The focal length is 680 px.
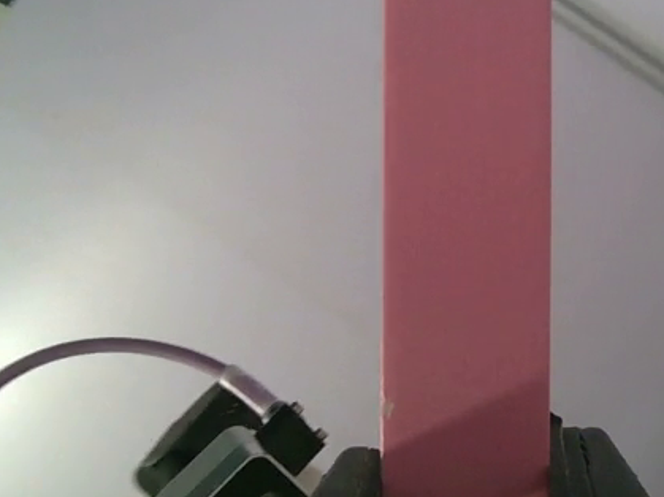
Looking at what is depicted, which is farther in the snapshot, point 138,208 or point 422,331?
point 138,208

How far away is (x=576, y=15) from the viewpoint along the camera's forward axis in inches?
29.21

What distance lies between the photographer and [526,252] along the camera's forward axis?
81 mm

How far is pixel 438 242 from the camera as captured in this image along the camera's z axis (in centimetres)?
8.2

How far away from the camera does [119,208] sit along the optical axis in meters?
0.82

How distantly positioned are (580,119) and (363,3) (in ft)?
0.93

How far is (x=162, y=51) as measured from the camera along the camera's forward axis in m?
0.80

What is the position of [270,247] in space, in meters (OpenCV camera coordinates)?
(-0.068, -0.001, 0.805)

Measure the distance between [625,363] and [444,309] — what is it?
2.559ft

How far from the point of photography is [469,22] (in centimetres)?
8.2

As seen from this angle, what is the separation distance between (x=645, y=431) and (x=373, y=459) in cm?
81.2

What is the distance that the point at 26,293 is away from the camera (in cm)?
83.4

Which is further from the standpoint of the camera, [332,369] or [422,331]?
[332,369]

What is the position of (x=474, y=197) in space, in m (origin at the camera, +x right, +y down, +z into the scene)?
(0.018, -0.006, 0.082)

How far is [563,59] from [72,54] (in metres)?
0.56

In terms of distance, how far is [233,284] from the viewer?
0.81 m

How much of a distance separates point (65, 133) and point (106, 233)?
0.12 m

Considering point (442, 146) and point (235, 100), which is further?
point (235, 100)

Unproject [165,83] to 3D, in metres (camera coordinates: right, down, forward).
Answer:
(-0.184, -0.187, 0.805)

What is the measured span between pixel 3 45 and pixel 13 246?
0.23 metres

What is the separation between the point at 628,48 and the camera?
0.74 m
